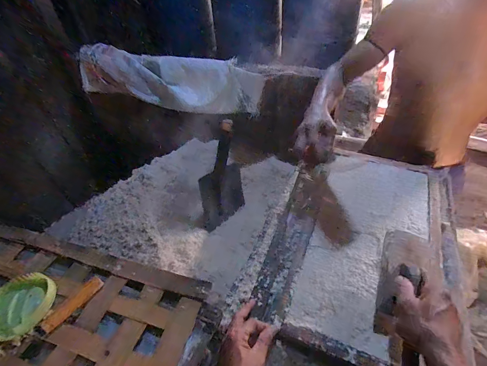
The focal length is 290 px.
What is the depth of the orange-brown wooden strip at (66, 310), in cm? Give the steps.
Opposite edges: (37, 333), (101, 279)
True size: about 14.2 cm
Apparent size = sqrt((101 - 37)^2 + (333 - 279)^2) = 84 px
Distance from the camera = focal length * true size / apparent size = 290 * 14.2 / 84 = 49.0 cm
